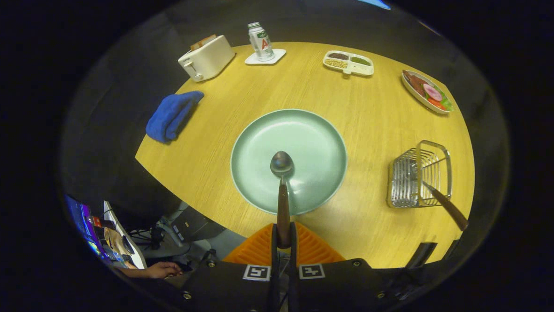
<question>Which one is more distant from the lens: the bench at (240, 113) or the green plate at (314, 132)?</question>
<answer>The bench</answer>
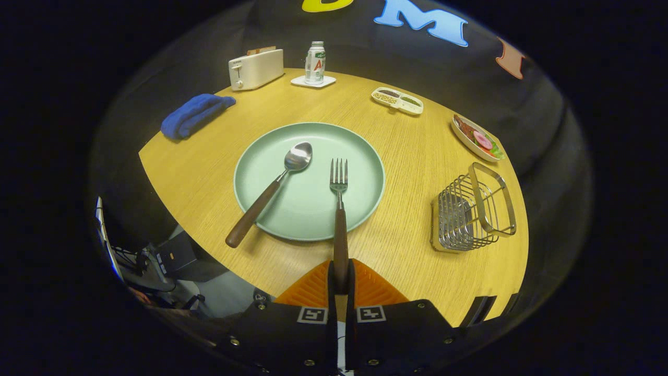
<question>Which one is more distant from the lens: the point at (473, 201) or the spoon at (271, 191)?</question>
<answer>The point at (473, 201)</answer>
